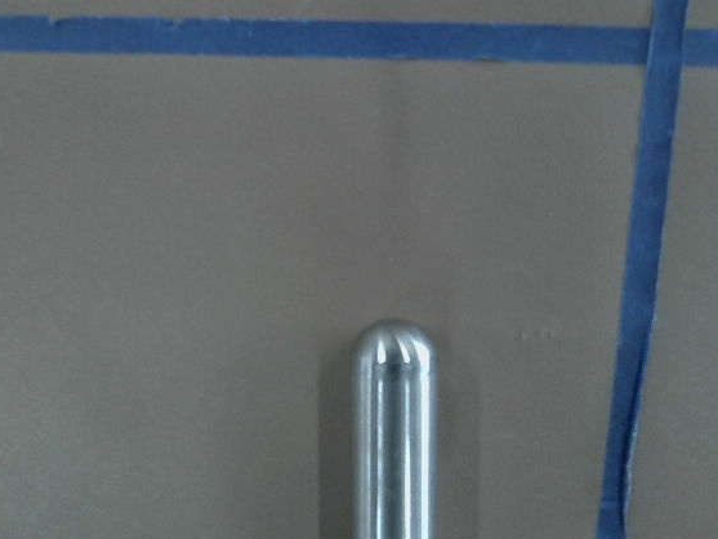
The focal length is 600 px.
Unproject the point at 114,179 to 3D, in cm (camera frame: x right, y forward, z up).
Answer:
(-7.0, 17.1, 2.6)

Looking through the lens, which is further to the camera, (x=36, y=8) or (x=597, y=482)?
(x=597, y=482)

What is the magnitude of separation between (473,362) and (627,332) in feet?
0.149

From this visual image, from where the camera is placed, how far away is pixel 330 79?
0.165m

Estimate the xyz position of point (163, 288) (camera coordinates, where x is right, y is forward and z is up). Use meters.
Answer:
(-0.058, 0.177, -0.006)

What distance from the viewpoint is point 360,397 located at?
16.9cm

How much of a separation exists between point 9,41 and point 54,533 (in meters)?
0.151

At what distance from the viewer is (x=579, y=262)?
0.172m

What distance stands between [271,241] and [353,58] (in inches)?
2.20

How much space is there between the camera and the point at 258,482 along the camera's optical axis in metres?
0.188

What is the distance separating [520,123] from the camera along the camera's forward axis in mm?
166

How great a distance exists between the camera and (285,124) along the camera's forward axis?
0.167 meters

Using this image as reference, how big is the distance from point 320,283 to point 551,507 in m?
0.101

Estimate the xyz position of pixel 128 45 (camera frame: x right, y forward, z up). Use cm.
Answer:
(-6.3, 16.5, 6.1)

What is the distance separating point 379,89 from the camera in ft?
0.541

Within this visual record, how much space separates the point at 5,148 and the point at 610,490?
8.13 inches

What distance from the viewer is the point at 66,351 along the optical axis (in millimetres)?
181

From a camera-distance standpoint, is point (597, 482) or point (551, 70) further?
point (597, 482)

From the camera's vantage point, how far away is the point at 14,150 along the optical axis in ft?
0.559

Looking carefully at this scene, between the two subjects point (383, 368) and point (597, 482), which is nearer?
point (383, 368)

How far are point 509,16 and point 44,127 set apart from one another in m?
0.132
